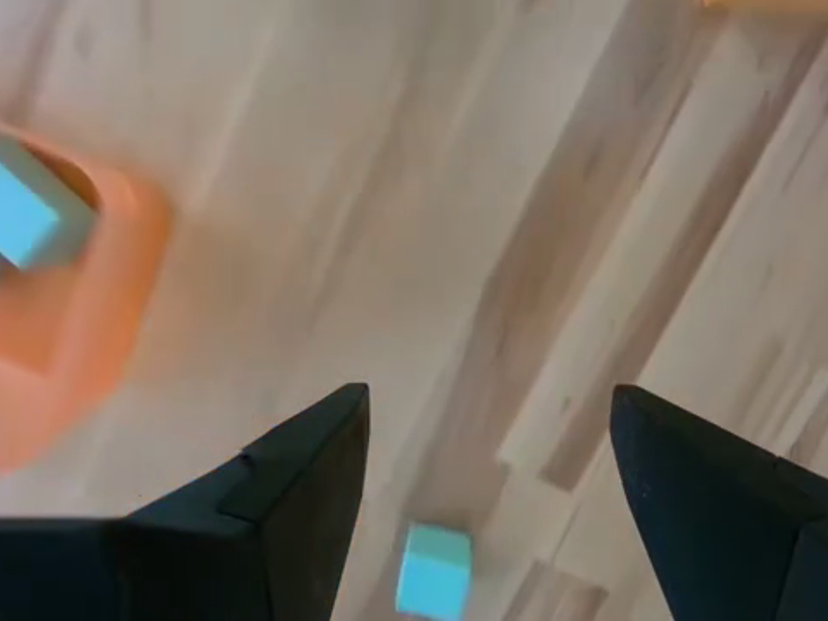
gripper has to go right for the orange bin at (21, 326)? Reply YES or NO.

NO

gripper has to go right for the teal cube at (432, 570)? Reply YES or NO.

NO

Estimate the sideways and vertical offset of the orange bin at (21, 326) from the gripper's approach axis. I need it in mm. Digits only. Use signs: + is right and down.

(-217, 41)

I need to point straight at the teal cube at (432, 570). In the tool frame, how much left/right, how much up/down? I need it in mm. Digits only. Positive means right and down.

(-18, 144)

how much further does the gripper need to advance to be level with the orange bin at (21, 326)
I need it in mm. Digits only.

151

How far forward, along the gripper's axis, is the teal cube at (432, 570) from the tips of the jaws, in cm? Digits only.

10.6

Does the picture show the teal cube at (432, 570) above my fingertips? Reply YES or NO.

NO

